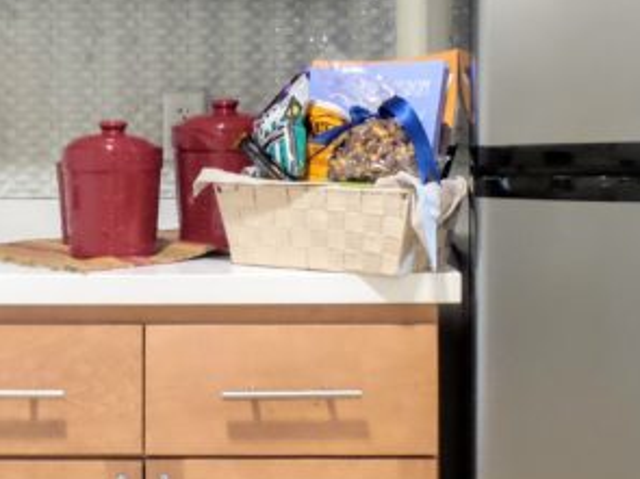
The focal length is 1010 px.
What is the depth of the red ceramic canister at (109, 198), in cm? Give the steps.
Opposite edges: (109, 119), (109, 258)
Actual size ≈ 19.4 cm
Size in pixels = 258 − 119 = 139 px
Depth = focal length × actual size ÷ size in pixels = 1010 × 19.4 ÷ 139 = 141.0 cm
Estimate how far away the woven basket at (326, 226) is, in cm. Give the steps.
Opposite edges: (220, 219), (415, 231)
Actual size ≈ 25.0 cm
Size in pixels = √((415 − 220)² + (231 − 219)²) = 195 px
Depth = focal length × actual size ÷ size in pixels = 1010 × 25.0 ÷ 195 = 129.5 cm
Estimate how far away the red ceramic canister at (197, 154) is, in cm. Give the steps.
Opposite edges: (228, 98), (216, 252)
Actual size ≈ 23.0 cm
Size in pixels = √((228 − 216)² + (252 − 98)²) = 154 px
Depth = focal length × actual size ÷ size in pixels = 1010 × 23.0 ÷ 154 = 150.8 cm
